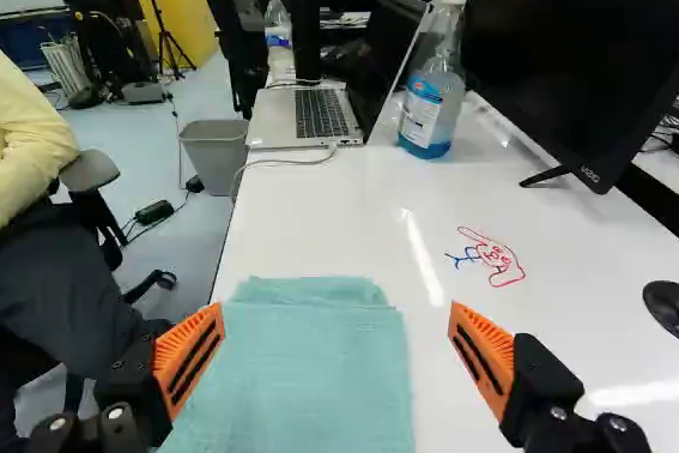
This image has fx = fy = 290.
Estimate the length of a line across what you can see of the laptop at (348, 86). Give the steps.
Real size ~ 29.0 cm
Endpoints: (271, 149), (415, 34)
Apparent size = sqrt((415 - 271)**2 + (149 - 34)**2) = 184 px
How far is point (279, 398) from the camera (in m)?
0.224
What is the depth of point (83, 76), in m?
2.968
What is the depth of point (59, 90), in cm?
313.8
